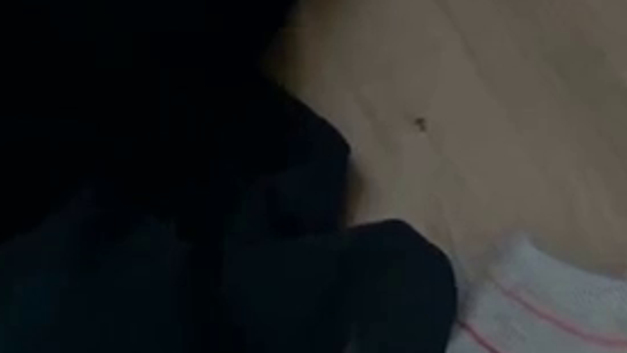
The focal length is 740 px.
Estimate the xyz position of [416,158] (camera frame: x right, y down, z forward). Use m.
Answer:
(0.036, -0.006, 0.255)

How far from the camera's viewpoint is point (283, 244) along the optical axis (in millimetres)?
224

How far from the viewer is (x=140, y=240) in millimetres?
205

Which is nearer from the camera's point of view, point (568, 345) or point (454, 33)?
point (568, 345)

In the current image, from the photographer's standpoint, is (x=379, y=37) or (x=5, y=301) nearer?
(x=5, y=301)

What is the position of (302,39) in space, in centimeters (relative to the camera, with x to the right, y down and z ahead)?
(-0.3, -5.0, 28.3)

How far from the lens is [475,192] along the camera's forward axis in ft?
0.81

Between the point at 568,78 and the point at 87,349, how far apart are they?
0.590 ft

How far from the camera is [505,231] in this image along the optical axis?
0.784 feet

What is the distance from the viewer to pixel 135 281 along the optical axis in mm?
197

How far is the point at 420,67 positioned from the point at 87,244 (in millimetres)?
134

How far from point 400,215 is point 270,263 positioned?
5.1cm

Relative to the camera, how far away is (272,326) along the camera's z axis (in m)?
0.21

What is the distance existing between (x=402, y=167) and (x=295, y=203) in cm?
4.3

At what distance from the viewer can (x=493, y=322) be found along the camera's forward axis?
22.1 cm

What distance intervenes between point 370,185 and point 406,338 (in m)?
0.07

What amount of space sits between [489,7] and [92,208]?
0.16m

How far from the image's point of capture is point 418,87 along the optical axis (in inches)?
10.50

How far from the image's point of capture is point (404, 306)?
209 mm

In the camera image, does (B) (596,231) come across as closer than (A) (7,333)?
No

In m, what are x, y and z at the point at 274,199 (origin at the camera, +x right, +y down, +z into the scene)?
(-0.011, 0.007, 0.232)
